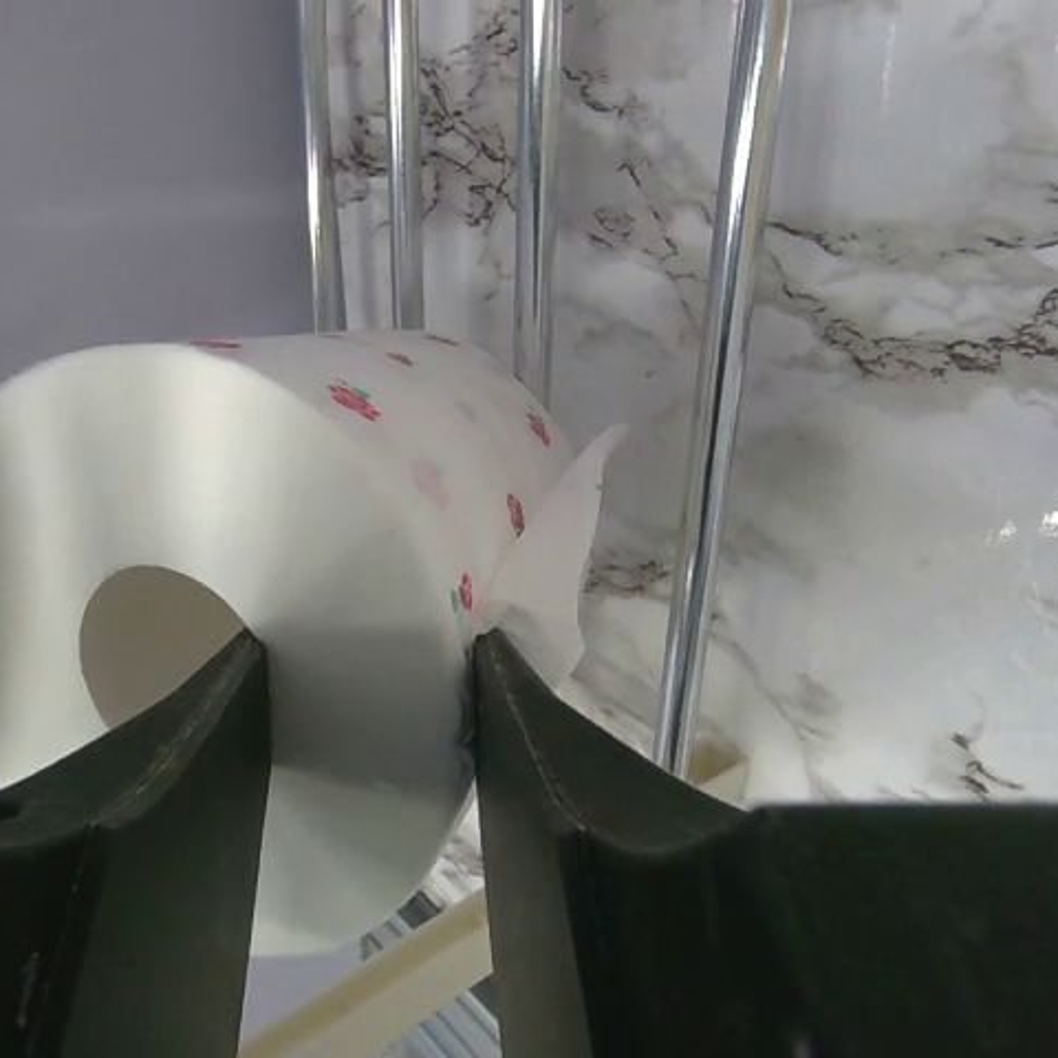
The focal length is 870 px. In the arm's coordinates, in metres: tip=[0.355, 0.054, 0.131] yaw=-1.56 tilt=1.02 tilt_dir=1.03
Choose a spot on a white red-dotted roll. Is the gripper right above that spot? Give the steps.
White red-dotted roll: at (247, 508)
Where the gripper would land: (370, 648)
Offset right in the picture: about -0.004 m
Offset up in the picture: about 0.029 m
Picture right, in the arm's axes = (cos(yaw), sin(yaw)) = (cos(-1.56), sin(-1.56)) = (0.011, -1.000)
Picture up, in the arm's axes = (-sin(yaw), cos(yaw)) = (1.000, 0.011)
Move = offset right * picture right + offset up * picture up = -0.004 * (0.011, -1.000) + 0.029 * (1.000, 0.011) = (0.029, 0.004) m
Goal = tip + move = (0.355, 0.054) + (0.029, 0.004) = (0.384, 0.058) m
Length of the move = sqrt(0.029^2 + 0.004^2) = 0.029 m
Lined up (within 0.02 m)? 0.029 >= 0.02, so no
